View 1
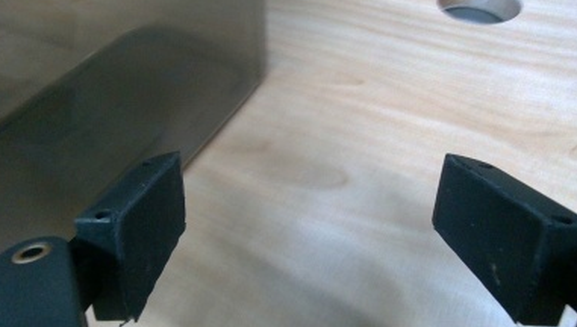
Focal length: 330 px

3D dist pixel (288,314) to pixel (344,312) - 2 cm
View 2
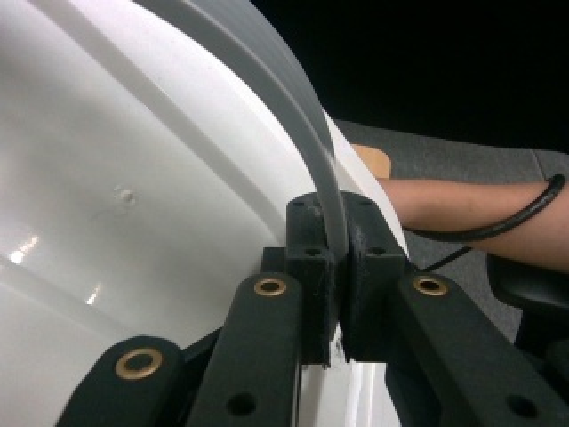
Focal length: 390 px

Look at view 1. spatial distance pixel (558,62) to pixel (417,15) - 8 cm
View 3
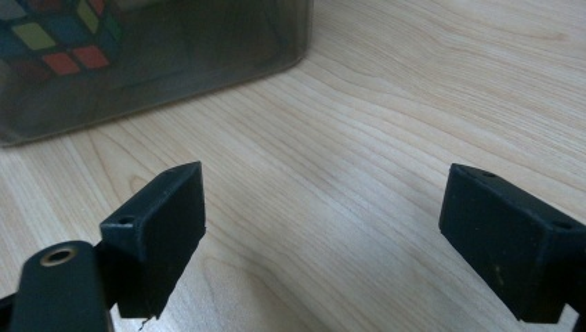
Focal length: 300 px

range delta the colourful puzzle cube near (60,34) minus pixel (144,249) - 6 cm
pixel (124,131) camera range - 16 cm
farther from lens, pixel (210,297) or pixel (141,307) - pixel (210,297)
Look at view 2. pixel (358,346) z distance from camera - 8 cm
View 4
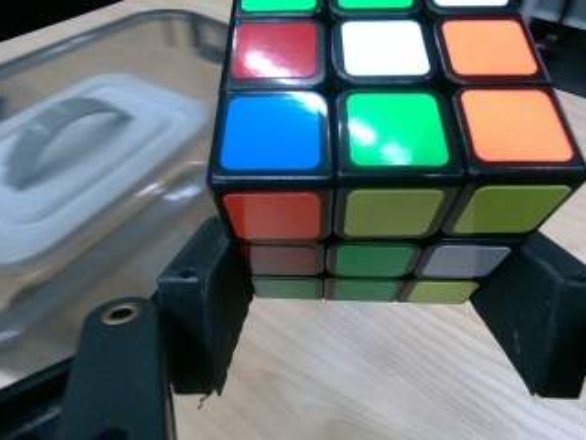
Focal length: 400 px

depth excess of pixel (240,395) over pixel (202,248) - 16 cm
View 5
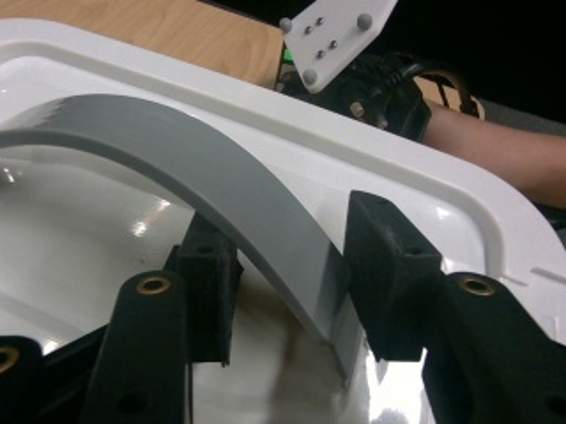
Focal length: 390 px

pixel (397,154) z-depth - 16 cm
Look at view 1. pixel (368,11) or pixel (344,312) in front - pixel (344,312)
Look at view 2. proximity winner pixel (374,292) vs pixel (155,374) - pixel (155,374)
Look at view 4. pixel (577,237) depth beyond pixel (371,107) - 24 cm
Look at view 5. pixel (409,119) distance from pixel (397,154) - 7 cm
